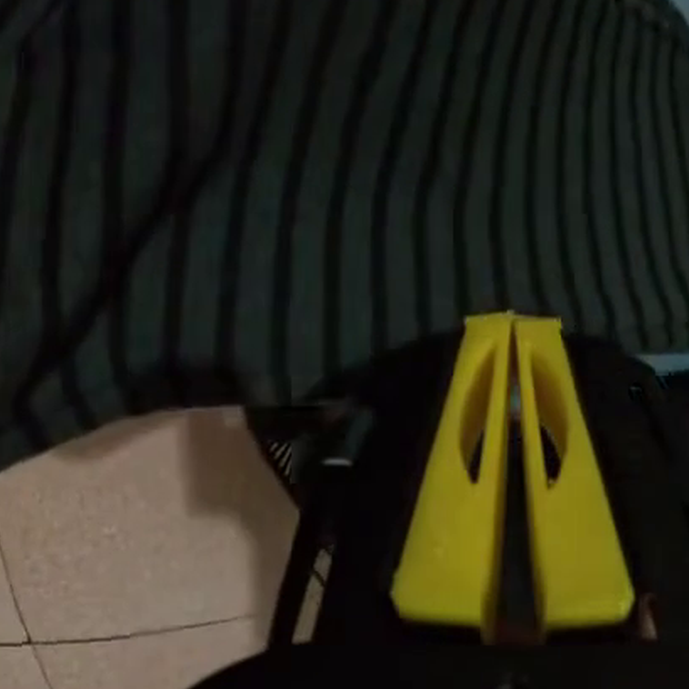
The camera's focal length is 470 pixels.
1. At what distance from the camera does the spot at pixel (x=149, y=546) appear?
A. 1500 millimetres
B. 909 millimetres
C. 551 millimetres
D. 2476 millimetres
B.
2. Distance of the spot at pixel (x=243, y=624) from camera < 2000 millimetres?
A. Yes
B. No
A.
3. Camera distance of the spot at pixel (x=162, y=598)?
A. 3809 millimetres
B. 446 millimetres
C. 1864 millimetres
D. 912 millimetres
D.
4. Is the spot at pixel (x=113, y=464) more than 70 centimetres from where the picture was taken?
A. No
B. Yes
B.
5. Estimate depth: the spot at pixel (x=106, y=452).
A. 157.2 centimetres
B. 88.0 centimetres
B.
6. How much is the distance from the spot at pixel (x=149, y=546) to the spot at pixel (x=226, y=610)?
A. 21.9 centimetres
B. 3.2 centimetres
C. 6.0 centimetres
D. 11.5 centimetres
A.
